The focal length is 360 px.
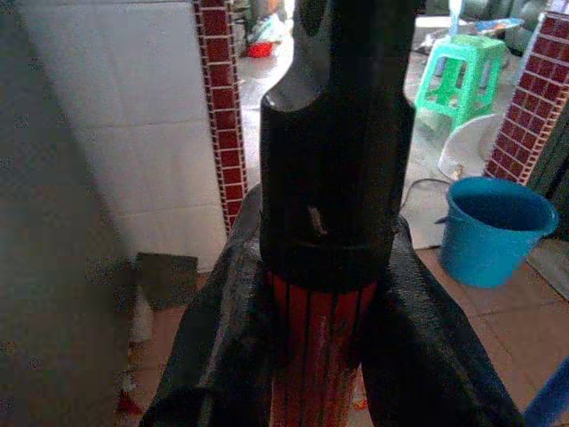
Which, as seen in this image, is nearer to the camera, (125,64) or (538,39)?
(125,64)

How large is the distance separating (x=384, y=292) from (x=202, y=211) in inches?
33.44

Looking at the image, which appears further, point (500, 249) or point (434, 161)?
point (434, 161)

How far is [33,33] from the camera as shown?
1.998ft

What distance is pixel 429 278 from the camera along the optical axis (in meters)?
0.065

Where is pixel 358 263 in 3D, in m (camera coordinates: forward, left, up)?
(0.059, -0.012, -0.008)

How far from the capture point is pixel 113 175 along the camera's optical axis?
797mm

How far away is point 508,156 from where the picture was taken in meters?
1.052

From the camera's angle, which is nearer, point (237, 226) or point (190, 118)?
point (237, 226)

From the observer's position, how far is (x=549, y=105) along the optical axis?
91.2 centimetres

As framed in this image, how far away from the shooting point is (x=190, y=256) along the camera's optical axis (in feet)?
3.135

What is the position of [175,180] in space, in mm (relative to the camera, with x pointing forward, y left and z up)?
(825, 256, 75)

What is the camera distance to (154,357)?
0.809m

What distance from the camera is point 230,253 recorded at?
0.069 m

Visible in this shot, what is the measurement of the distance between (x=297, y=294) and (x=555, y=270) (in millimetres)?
1207

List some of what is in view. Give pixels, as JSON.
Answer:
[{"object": "blue bucket", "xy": [498, 227]}]

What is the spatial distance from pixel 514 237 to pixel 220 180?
684mm
